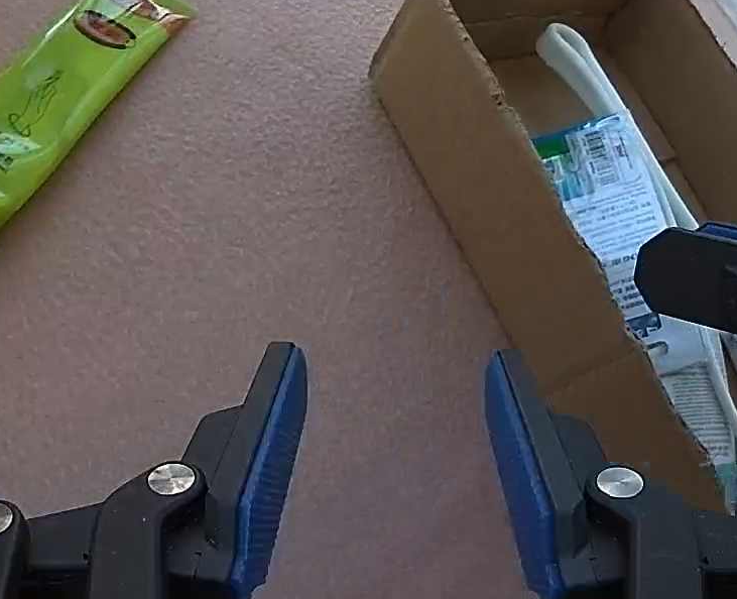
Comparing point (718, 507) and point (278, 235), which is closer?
point (718, 507)

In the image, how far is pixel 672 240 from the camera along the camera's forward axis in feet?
0.397

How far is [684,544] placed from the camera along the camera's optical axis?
0.066m

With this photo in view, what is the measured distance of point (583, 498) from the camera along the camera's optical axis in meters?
0.080

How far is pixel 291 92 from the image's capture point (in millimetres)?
241

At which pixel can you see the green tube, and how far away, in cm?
(40, 136), 18.4 cm

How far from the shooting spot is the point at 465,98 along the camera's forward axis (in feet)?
0.659

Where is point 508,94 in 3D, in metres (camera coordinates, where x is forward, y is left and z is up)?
(0.276, -0.066, 0.095)

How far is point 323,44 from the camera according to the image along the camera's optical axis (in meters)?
0.255

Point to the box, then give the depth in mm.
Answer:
(454, 116), 210 mm

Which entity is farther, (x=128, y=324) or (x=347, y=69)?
(x=347, y=69)

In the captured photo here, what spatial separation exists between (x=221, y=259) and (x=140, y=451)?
7.0cm

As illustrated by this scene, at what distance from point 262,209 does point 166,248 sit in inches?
1.49

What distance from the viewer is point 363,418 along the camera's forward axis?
20.5 centimetres

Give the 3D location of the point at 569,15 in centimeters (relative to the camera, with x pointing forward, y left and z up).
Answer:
(28.0, -10.2, 14.2)

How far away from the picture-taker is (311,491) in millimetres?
191

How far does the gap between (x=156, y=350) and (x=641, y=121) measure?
0.267 m

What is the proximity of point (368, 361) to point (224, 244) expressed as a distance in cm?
6.3

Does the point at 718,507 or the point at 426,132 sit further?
the point at 426,132
